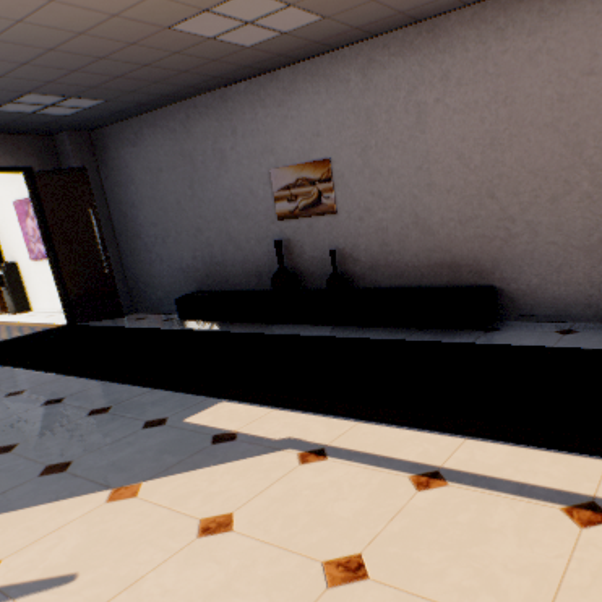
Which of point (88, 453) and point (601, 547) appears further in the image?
point (88, 453)

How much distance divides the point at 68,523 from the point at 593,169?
4.97m

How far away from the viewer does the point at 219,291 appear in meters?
8.28

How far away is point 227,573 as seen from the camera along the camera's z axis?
201 cm

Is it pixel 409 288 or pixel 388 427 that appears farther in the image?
pixel 409 288

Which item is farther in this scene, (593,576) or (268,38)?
(268,38)

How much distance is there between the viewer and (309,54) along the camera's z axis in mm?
6266

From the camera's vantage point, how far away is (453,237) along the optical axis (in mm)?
5711

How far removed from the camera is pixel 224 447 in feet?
10.8

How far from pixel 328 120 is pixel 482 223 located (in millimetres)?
2224

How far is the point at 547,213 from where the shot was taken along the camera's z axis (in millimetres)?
5046

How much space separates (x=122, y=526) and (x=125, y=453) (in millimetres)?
954

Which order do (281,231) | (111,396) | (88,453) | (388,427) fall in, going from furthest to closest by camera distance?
(281,231), (111,396), (88,453), (388,427)

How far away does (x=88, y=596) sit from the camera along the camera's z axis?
2.02m

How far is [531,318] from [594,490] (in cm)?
340

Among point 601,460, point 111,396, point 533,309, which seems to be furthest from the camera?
point 533,309

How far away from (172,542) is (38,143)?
8.47 meters

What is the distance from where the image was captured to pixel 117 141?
902cm

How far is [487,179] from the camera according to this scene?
17.6 feet

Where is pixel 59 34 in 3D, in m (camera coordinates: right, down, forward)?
(-1.98, -2.16, 5.00)

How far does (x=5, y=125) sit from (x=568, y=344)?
805cm

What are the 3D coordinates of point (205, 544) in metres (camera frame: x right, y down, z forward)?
(-0.43, 1.10, 2.24)

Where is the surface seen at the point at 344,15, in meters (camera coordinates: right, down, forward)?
(0.44, -2.53, 5.17)
